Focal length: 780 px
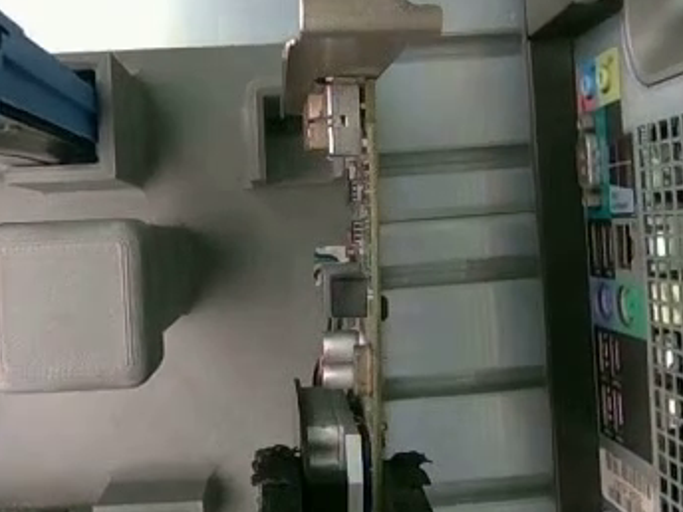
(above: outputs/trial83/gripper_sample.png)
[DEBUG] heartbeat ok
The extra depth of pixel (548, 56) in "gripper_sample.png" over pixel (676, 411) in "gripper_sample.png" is 4.6 centimeters.
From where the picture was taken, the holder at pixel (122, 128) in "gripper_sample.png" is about 23.6 centimeters away.
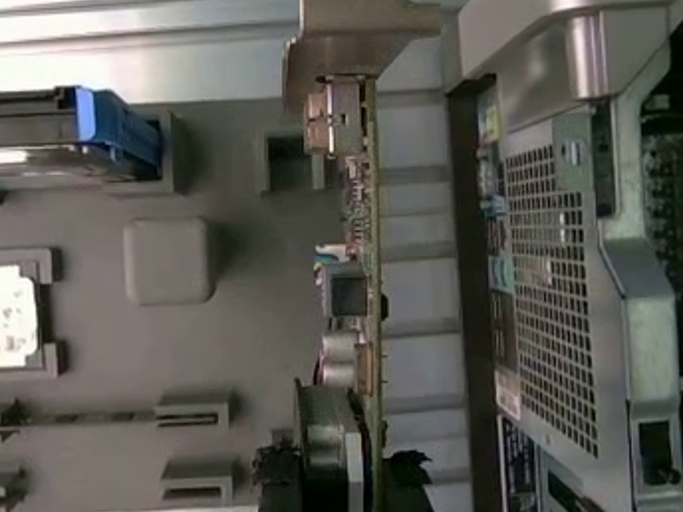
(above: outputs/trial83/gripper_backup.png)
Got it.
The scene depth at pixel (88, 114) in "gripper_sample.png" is 22.1 centimeters.
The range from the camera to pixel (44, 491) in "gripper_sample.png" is 26.8 centimeters.
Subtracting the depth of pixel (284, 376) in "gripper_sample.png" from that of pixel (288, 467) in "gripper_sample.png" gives -13.0 centimeters.
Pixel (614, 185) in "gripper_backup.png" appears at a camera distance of 25.9 centimeters.
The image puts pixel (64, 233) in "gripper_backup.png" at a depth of 39.0 centimeters.
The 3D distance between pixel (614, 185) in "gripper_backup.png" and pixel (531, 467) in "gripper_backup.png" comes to 19.2 centimeters.
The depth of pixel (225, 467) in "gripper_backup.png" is 39.1 centimeters.
